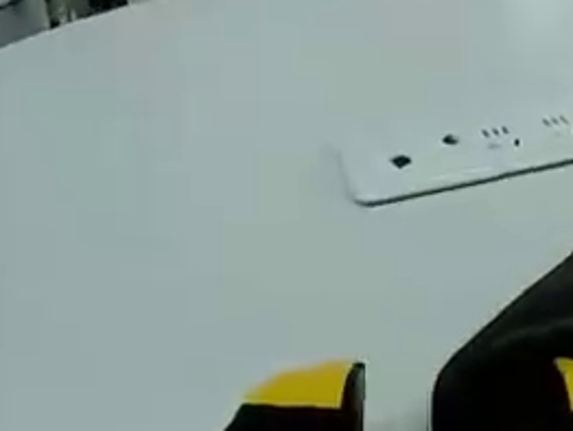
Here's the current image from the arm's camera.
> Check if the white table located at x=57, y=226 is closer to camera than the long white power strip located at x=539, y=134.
No
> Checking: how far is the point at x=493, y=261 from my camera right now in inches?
7.1
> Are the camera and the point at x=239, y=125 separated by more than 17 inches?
No
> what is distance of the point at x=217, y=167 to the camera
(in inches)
11.0
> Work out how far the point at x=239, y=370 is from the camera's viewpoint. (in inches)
6.8
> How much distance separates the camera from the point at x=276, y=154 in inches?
10.9
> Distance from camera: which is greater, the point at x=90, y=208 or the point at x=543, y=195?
point at x=90, y=208
